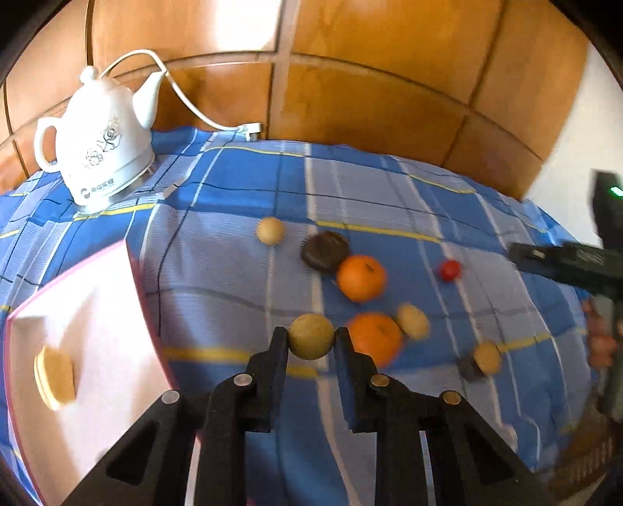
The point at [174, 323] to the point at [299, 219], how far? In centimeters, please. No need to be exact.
16
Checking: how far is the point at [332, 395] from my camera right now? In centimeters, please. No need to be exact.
15
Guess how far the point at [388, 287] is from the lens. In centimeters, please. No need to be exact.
22
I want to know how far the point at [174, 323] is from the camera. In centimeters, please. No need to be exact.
14
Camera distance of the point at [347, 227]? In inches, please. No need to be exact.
10
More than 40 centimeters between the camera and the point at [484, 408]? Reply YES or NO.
NO
